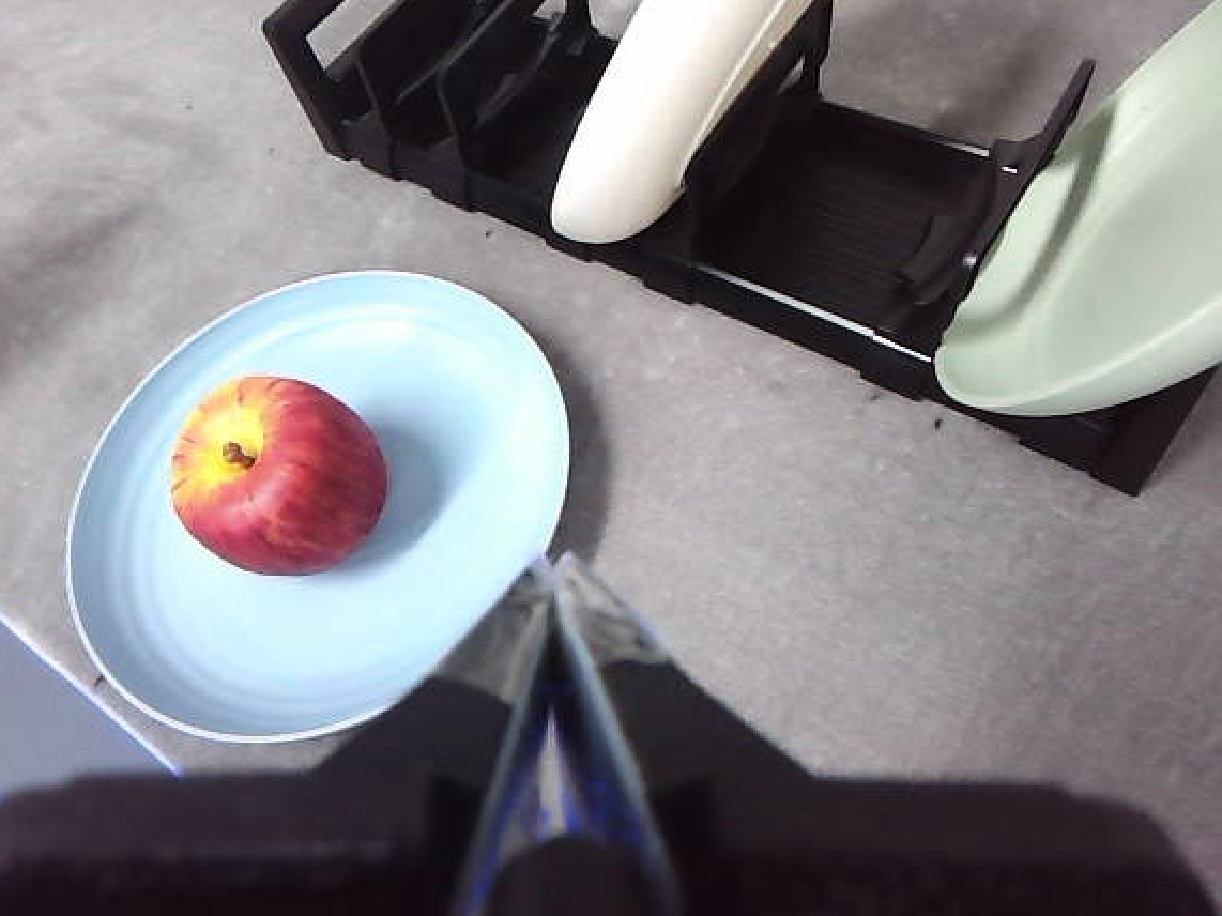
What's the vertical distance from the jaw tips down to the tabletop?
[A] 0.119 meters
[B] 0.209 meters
[B] 0.209 meters
